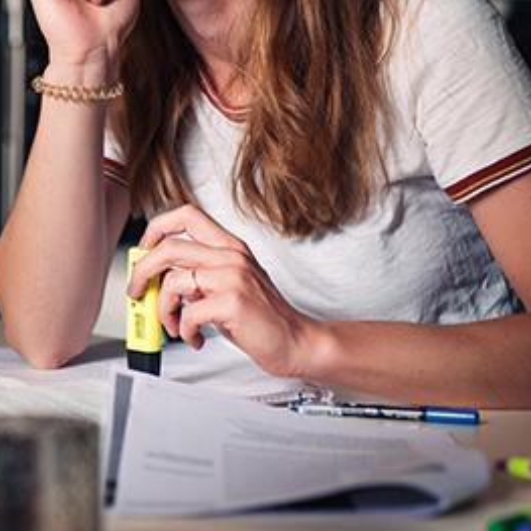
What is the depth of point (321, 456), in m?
1.175
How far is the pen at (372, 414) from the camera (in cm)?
137.3
